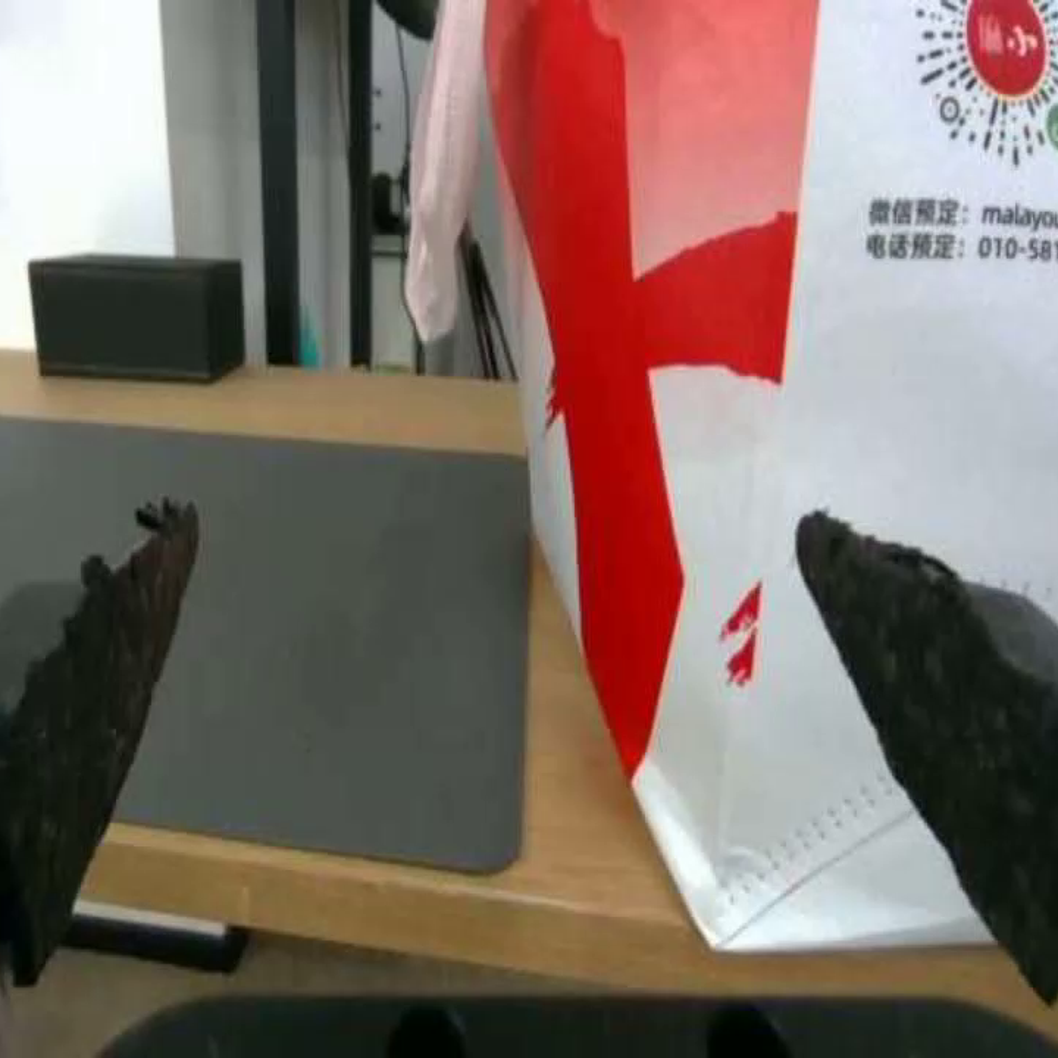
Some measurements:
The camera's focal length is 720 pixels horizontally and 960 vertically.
Input: How long is the black tissue box @ (112, 318) in reality?
Output: 0.230 meters
